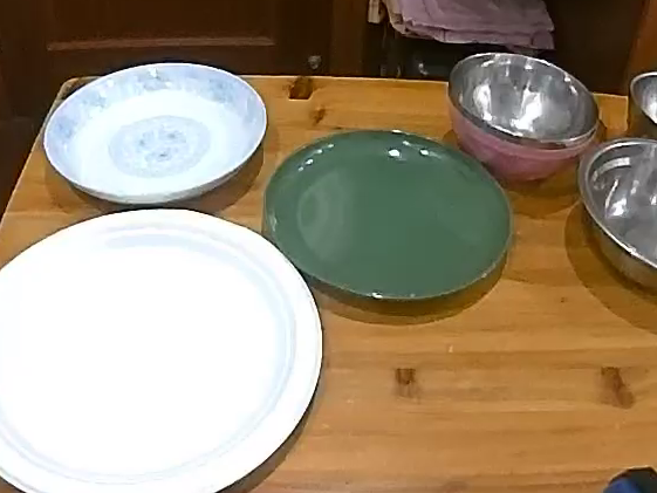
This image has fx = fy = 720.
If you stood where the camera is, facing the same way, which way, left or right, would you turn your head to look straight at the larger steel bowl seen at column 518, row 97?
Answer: Right.
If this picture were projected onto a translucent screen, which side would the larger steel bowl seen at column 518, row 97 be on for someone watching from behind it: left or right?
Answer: Left.
